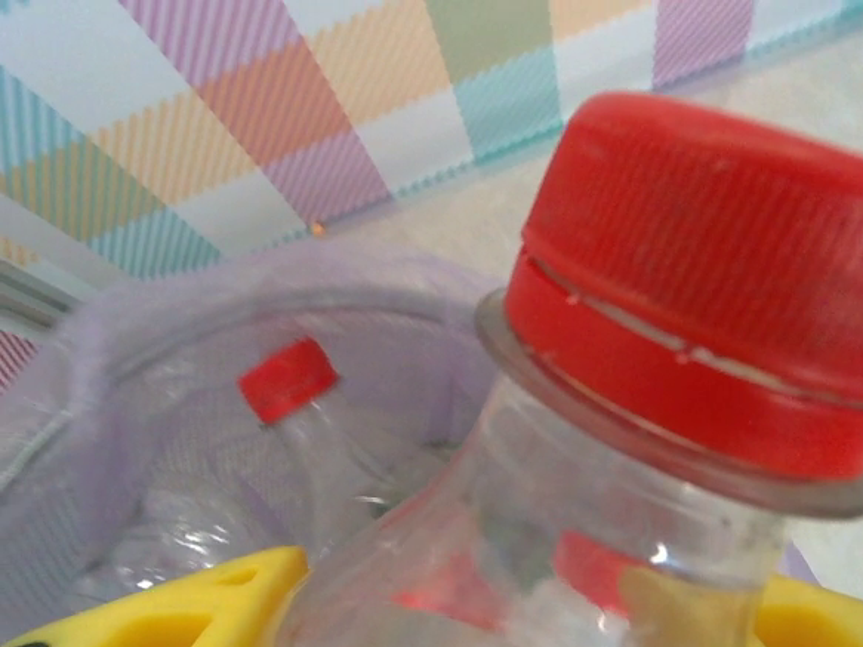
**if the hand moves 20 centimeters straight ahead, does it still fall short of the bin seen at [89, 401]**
No

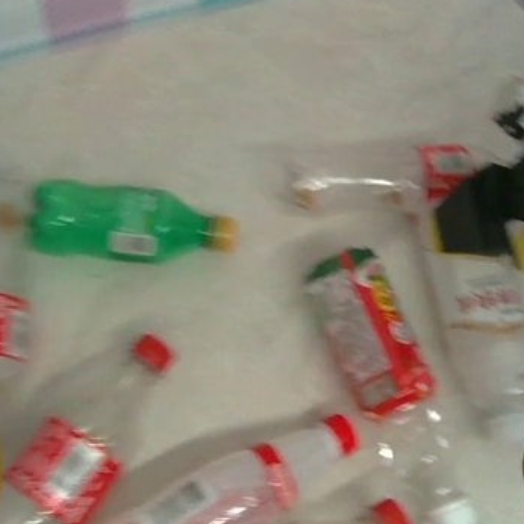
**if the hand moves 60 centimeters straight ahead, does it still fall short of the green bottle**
No

